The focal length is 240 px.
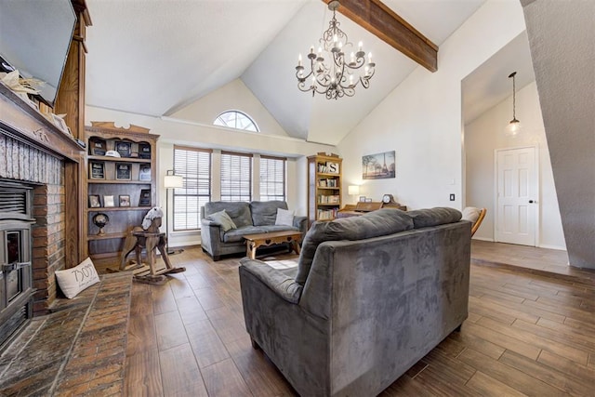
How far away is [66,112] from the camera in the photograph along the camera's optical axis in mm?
2189

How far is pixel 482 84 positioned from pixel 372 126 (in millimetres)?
2084

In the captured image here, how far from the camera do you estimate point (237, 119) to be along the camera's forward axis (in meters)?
5.41

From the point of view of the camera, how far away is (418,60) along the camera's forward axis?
4016 millimetres

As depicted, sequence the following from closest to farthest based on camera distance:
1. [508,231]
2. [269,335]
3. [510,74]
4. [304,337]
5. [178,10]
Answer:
[304,337] < [269,335] < [178,10] < [510,74] < [508,231]

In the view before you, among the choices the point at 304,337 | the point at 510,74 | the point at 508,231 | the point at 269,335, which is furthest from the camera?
the point at 508,231

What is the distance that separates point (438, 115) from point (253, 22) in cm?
346

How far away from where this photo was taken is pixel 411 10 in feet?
11.6

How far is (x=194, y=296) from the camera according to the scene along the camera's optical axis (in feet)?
8.38

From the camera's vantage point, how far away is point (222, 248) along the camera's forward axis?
12.9ft

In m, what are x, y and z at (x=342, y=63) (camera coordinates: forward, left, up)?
(2.90, -0.55, 1.65)

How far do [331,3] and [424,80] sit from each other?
2730 mm

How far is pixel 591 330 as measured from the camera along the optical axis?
6.16 feet

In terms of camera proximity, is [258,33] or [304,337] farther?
[258,33]

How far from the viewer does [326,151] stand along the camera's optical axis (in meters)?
6.45

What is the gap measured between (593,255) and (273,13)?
5307 millimetres

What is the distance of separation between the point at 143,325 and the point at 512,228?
252 inches

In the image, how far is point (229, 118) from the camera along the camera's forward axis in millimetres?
5297

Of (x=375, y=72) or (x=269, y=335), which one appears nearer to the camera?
(x=269, y=335)

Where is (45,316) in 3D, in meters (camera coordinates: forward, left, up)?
(1.67, 1.78, -0.83)

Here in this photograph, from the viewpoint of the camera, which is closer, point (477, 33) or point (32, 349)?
point (32, 349)

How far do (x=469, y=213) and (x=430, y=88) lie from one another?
3.17m

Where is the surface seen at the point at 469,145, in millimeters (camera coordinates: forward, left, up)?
(5465, -3983, 1224)
